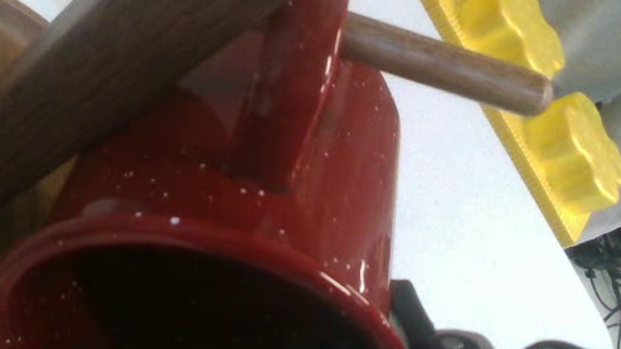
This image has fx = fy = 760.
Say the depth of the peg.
15.9 cm.
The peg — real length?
4.5 cm.
